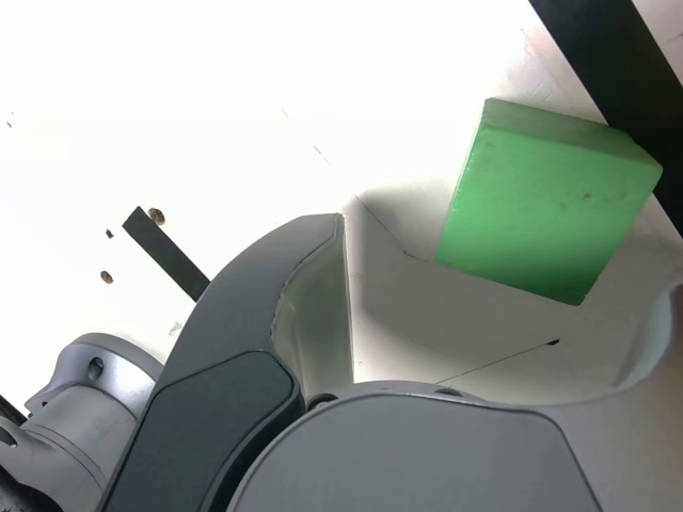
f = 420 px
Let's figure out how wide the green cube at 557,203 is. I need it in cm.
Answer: roughly 4.0 cm
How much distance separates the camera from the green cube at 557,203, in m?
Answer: roughly 0.099 m
